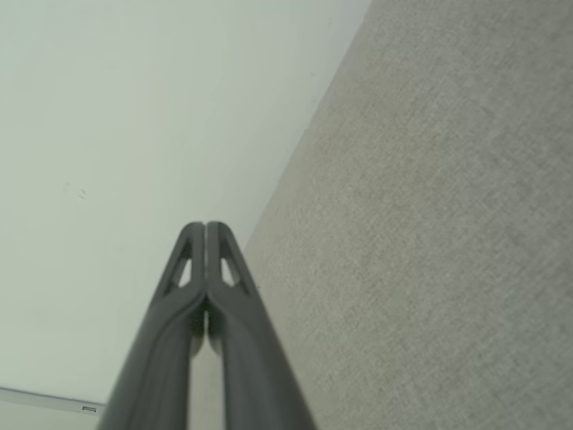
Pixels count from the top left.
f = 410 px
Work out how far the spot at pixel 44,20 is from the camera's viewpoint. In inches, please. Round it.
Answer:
19 in.
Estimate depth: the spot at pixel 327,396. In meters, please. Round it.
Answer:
0.26 m.
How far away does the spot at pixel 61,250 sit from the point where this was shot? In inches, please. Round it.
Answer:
28 in.
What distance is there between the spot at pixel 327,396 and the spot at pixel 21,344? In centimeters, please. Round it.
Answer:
88 cm.
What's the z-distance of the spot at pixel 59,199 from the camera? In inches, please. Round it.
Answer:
25 in.
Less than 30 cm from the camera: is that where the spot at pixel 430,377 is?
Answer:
Yes.
